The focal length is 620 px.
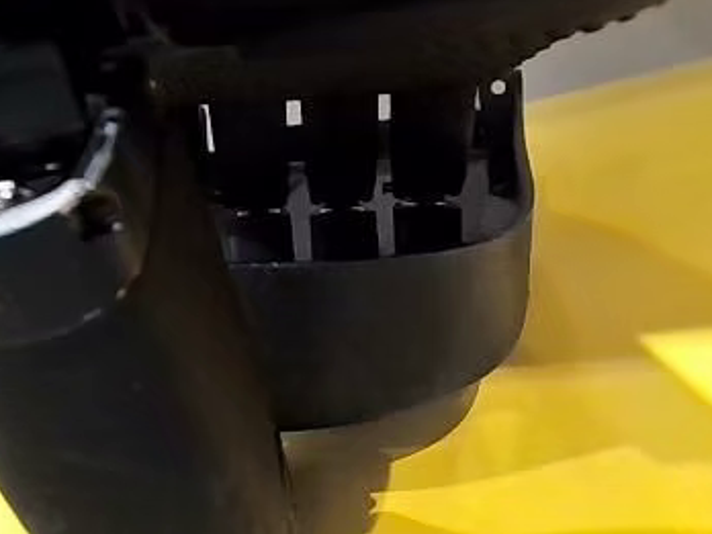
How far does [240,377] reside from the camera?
0.068 meters

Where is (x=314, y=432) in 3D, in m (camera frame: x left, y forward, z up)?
(0.010, 0.140, -0.038)

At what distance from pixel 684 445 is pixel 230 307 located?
9.5 cm

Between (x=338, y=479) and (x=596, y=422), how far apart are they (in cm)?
5.2

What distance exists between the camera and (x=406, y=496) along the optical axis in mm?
120

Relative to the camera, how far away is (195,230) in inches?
2.41

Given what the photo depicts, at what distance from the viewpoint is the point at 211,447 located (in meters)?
0.064

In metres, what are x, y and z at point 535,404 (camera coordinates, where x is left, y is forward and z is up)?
(-0.037, 0.136, -0.029)

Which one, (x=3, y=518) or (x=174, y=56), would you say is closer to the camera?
(x=174, y=56)

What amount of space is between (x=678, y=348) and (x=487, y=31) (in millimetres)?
105

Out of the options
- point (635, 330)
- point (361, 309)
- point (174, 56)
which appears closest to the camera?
point (174, 56)

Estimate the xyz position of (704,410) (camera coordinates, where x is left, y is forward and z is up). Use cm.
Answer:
(-6.6, 12.7, -2.7)

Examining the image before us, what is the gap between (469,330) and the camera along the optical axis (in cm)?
11.6

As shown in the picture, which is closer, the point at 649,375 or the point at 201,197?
the point at 201,197

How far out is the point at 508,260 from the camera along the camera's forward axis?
0.119 metres

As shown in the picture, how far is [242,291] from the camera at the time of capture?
0.101 meters

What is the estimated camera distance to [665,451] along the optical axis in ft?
0.396

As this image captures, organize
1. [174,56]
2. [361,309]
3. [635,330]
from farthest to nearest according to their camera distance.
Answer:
[635,330] → [361,309] → [174,56]

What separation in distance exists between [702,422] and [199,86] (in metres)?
0.112

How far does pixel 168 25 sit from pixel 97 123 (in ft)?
0.037

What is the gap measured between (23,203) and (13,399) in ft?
0.060

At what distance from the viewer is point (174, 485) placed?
2.47 inches
